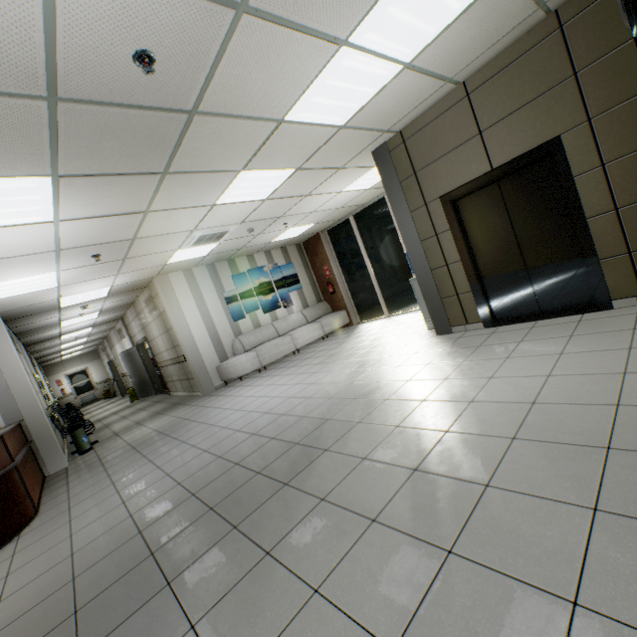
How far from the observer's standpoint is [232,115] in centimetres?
306

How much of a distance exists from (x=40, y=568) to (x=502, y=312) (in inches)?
239

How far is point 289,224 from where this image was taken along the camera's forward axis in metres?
7.96

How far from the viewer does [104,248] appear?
16.5 ft

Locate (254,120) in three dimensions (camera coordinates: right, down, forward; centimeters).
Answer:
(-66, -202, 325)

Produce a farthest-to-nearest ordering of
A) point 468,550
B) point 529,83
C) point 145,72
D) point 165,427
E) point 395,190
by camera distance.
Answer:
point 165,427 > point 395,190 > point 529,83 > point 145,72 > point 468,550

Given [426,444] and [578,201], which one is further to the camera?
[578,201]

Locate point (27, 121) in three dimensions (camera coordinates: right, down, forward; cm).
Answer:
(-207, -139, 226)

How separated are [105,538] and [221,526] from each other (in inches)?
55.0

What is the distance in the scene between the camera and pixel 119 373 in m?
17.9

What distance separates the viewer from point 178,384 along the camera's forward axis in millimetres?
9867

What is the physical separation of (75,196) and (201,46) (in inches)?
86.5

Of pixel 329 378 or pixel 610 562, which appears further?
pixel 329 378

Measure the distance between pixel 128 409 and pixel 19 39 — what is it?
11.8m

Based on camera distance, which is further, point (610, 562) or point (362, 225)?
point (362, 225)

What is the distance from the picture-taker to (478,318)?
16.2 ft

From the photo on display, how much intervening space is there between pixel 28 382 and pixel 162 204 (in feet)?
16.1

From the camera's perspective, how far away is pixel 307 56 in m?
2.65

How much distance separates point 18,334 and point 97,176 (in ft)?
27.2

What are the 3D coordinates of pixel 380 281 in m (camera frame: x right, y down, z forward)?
(1.87, -1.12, 9.58)

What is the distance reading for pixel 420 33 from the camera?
2.90 m

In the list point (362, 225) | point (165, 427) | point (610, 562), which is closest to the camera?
point (610, 562)

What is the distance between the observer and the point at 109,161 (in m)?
3.02
